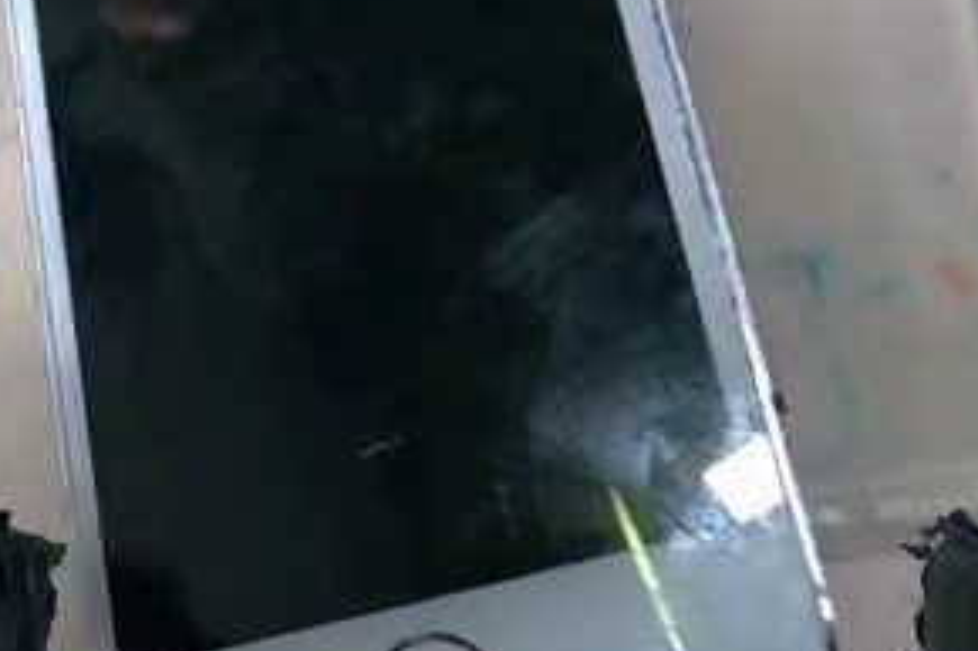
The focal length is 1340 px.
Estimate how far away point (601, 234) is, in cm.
10.0
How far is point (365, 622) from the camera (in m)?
0.097
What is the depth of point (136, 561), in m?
0.104
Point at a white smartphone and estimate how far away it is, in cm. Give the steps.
Position in the image: (369, 220)
Endpoints: (41, 283), (709, 167)
Span in the image = √((709 - 41)² + (283 - 167)²) = 678 px
Physical span ≈ 5.5 cm
Distance = focal length × physical span / span in the image = 1340 × 5.5 / 678 = 10.9 cm
